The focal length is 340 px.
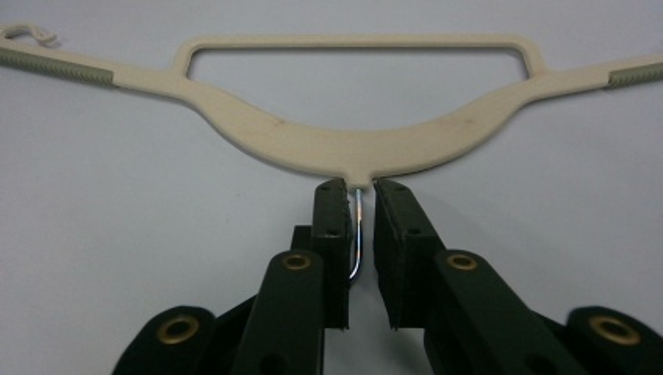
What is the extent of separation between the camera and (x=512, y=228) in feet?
0.360

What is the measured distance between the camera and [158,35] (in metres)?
0.157

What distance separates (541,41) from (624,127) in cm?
5.1

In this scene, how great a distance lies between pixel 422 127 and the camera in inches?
4.98

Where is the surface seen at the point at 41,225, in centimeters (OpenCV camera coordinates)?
(-9.8, 1.3, 11.4)

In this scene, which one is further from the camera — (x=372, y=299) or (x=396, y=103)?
(x=396, y=103)

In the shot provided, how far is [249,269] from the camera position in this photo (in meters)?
0.106

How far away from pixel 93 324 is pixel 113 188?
0.046 meters

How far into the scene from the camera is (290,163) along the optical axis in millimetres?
121

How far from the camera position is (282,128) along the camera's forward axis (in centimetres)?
12.7

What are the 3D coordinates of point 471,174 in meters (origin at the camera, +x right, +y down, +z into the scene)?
(0.049, -0.004, 0.119)

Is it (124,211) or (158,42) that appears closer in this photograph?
(124,211)

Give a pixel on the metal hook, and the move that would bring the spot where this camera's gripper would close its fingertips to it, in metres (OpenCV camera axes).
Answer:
(357, 235), offset (-0.002, 0.007, -0.020)

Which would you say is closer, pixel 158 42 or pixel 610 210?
pixel 610 210

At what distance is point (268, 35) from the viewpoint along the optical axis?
0.154 m

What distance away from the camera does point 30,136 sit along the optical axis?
132mm

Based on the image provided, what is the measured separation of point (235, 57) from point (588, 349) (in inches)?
5.97

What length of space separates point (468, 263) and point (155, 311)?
0.291ft
